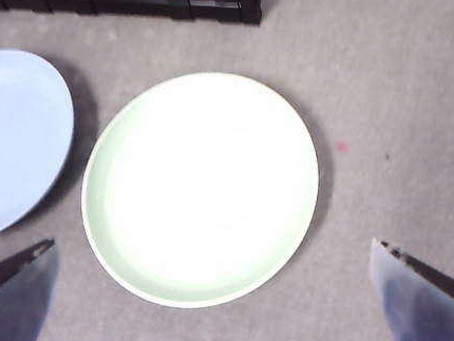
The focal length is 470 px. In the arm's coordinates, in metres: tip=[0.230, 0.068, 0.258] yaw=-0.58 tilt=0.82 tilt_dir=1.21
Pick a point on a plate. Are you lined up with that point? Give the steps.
Plate: at (201, 180)
Going straight down, the gripper lands at: (295, 329)
Offset right in the picture ≈ -0.076 m
Offset up in the picture ≈ 0.123 m
Picture right, in the arm's axes = (cos(yaw), sin(yaw)) = (cos(-0.58), sin(-0.58)) = (0.836, -0.548)
Picture up, in the arm's axes = (-sin(yaw), cos(yaw)) = (0.548, 0.836)
Move = offset right × picture right + offset up × picture up = -0.076 × (0.836, -0.548) + 0.123 × (0.548, 0.836) = (0.004, 0.144) m
New position = tip + move = (0.230, 0.068) + (0.004, 0.144) = (0.234, 0.212) m
Distance to move = √(0.004² + 0.144²) = 0.144 m
Lined up (within 0.02 m)? 0.144 ≥ 0.02, so no
